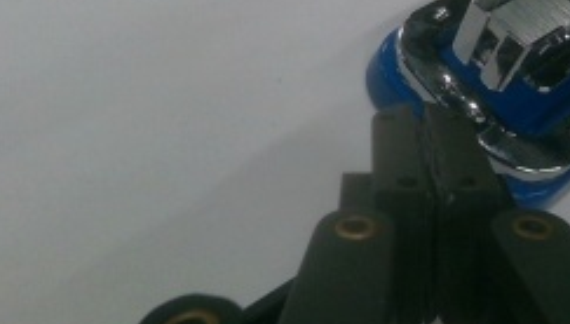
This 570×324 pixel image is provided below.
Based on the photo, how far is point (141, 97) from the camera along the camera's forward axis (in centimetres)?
12.7

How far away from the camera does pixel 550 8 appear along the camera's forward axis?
0.10 m

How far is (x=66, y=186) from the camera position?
0.12 meters

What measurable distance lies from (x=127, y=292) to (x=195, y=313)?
5.1 cm

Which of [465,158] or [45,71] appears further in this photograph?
[45,71]

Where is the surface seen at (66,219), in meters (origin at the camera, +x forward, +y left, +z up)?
(0.114, 0.044, -0.011)

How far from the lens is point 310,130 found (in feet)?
0.41

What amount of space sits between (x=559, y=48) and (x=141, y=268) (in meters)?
0.10

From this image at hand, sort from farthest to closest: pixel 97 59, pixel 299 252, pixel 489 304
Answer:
1. pixel 97 59
2. pixel 299 252
3. pixel 489 304

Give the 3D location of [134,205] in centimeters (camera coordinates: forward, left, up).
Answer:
(11.5, 3.1, -0.9)

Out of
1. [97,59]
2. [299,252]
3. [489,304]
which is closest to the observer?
[489,304]

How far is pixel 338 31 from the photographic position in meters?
0.14

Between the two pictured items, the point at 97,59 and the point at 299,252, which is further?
the point at 97,59

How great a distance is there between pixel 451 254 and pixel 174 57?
0.292 ft

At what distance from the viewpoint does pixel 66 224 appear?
4.47 inches

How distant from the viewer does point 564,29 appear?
9.6 centimetres

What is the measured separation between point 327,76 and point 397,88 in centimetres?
2.0

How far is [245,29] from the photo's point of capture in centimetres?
13.8

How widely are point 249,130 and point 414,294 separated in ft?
0.20

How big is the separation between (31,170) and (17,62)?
3.0 cm

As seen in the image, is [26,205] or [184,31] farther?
[184,31]

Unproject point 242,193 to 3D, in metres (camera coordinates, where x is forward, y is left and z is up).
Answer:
(0.117, 0.009, -0.007)

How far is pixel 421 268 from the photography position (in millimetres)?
75
